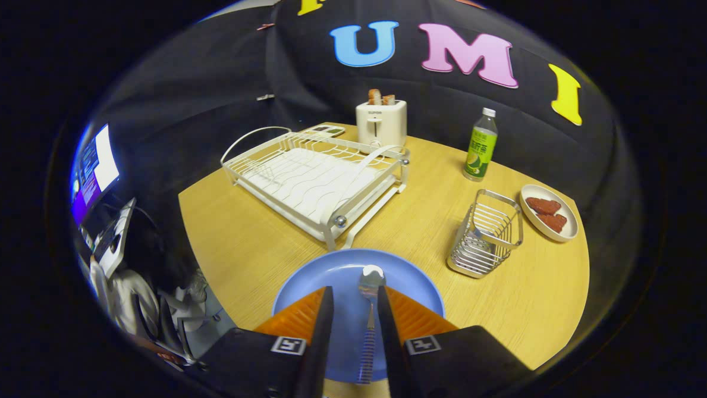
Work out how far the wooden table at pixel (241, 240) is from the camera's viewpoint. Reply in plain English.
Close to 12.8 inches.
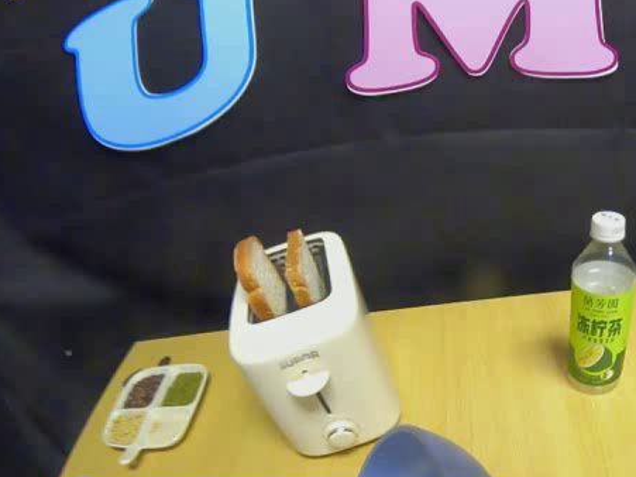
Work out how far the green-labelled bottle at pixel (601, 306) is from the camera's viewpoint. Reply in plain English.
Close to 12.9 inches.
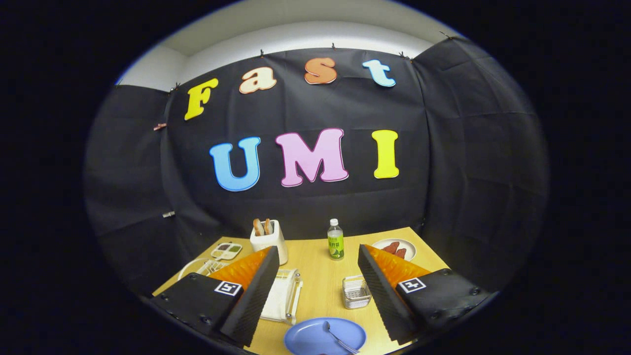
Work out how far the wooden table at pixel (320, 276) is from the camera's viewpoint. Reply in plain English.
Close to 19.7 inches.
